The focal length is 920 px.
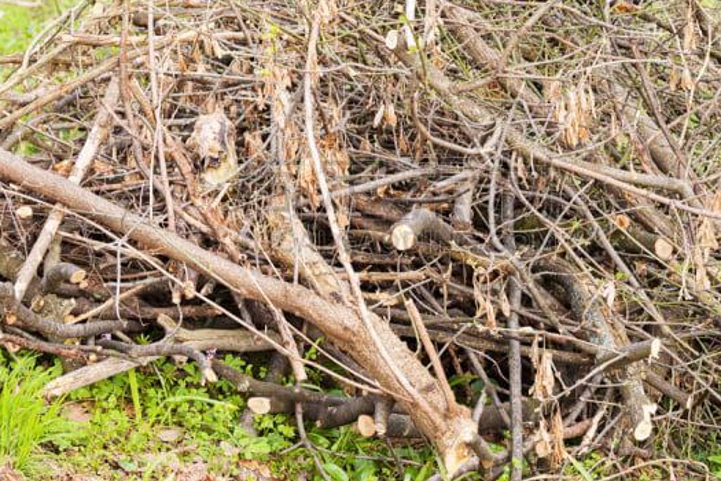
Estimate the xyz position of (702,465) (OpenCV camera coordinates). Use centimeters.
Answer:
(129, 84, 346)

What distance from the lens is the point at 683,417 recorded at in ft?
12.6

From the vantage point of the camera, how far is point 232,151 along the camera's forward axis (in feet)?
11.9

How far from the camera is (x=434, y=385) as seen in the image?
3.35m

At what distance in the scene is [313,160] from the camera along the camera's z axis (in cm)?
293

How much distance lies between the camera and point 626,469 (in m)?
3.42

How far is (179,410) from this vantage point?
367 cm

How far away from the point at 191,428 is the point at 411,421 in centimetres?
86

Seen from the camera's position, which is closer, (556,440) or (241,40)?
(556,440)

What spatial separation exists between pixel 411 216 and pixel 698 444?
1.59 m

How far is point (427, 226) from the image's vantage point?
11.4 feet

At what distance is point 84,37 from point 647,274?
2.51 metres

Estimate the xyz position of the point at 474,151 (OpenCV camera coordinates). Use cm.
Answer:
(41, -32, 333)

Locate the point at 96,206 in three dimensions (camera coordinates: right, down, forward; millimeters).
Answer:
(-981, -126, 3481)

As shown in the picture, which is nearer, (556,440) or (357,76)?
(556,440)

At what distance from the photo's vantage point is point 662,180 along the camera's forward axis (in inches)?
124

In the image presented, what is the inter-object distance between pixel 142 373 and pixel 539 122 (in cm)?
194

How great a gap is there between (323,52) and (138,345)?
133 centimetres

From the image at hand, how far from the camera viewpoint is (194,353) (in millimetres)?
3502

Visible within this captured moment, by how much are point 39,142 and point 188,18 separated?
84 centimetres
